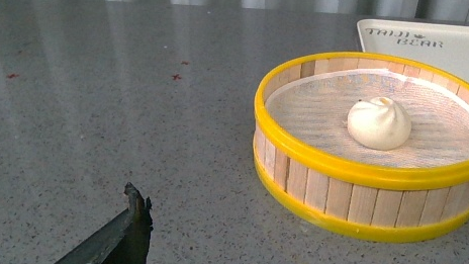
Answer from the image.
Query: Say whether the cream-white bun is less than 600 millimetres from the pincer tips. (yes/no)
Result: Yes.
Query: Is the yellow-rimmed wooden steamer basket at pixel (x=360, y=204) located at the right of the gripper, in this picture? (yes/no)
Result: Yes.
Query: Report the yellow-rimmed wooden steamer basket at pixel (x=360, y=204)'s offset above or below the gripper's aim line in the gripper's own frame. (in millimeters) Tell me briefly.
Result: The gripper should go 118 millimetres down.
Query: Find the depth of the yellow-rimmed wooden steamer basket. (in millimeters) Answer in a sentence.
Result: From where the picture was taken, the yellow-rimmed wooden steamer basket is about 285 millimetres away.
